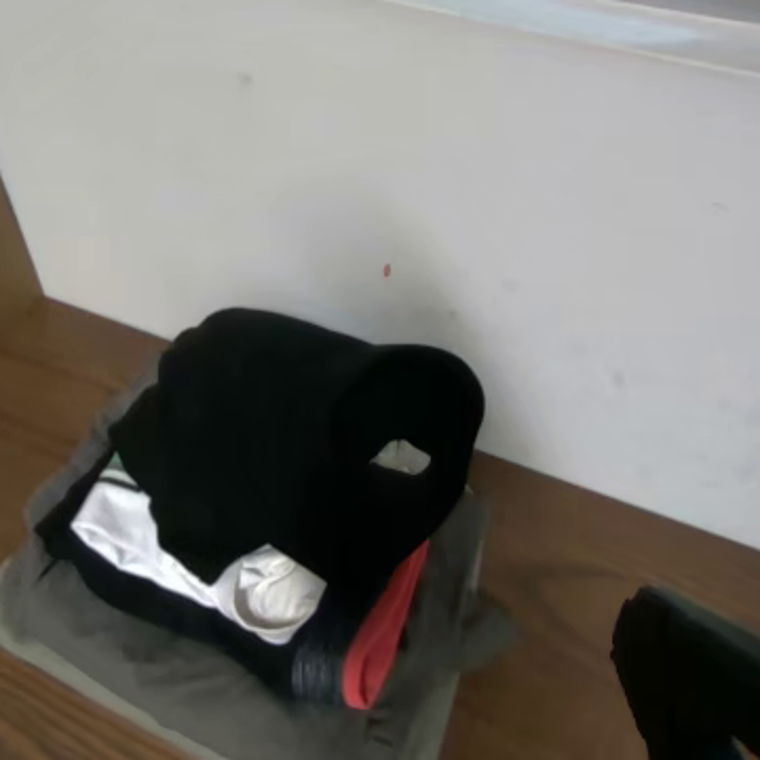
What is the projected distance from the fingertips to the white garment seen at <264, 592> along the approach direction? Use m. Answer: 0.257 metres
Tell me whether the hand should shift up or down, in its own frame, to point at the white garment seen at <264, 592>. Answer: down
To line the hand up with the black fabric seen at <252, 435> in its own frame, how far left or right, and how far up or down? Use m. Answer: 0.029 metres to the left; 0.155 metres down
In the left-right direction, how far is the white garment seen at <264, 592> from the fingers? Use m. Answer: 0.021 metres to the left
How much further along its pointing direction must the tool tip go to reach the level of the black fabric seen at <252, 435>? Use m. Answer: 0.311 metres
